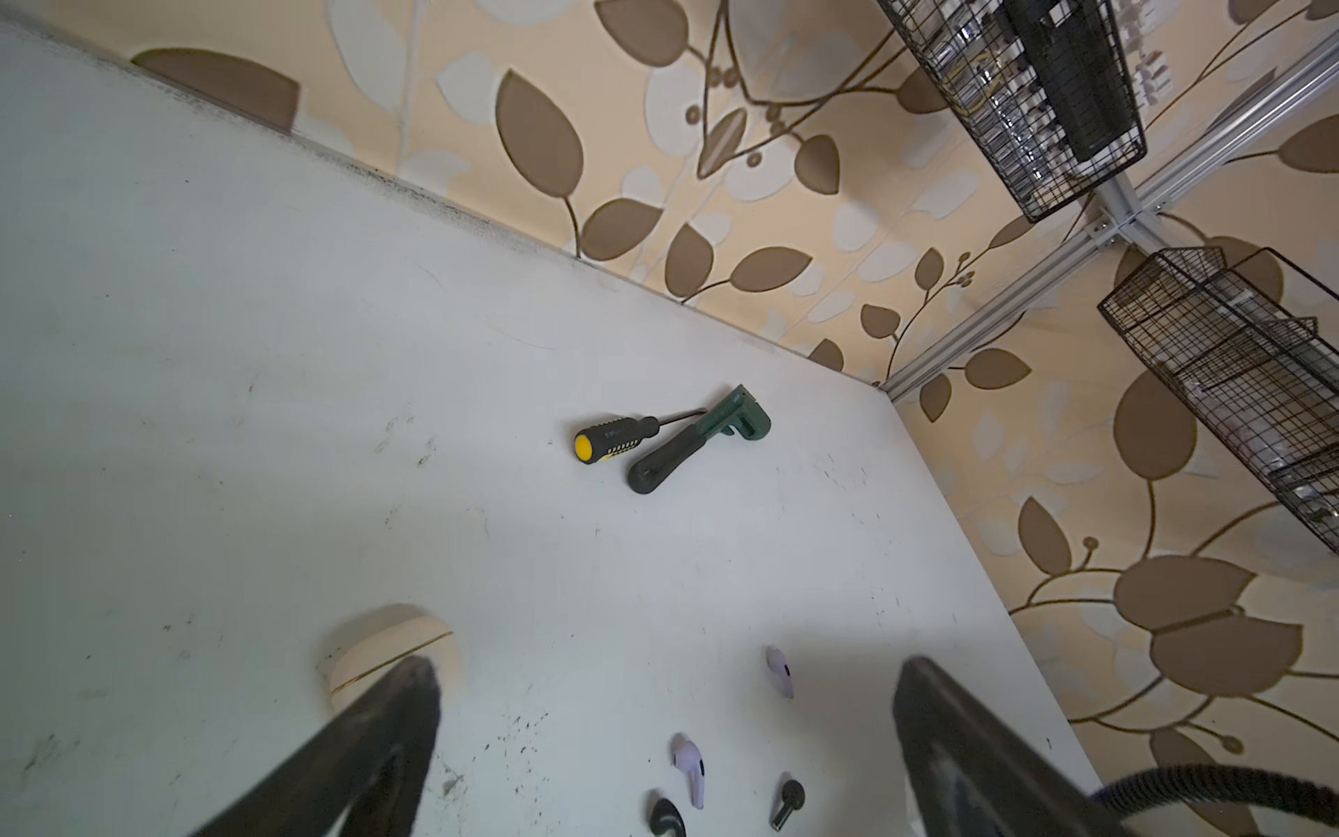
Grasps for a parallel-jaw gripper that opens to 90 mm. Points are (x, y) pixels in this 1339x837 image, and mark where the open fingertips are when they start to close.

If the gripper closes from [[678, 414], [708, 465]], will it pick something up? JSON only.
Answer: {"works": true}

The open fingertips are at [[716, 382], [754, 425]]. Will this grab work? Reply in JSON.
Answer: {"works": false, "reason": "finger_hits_object"}

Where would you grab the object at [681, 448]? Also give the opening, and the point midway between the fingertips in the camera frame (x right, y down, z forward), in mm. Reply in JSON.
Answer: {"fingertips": [[681, 420], [709, 453]], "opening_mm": 42, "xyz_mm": [27, 19, 471]}

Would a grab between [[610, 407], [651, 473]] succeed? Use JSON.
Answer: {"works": true}

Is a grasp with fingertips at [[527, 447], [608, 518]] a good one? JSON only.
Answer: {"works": false, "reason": "misses"}

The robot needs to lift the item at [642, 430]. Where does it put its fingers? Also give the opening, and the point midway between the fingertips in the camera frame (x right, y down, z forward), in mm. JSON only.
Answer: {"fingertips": [[598, 420], [633, 469]], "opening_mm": 50, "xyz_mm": [-45, 22, 397]}

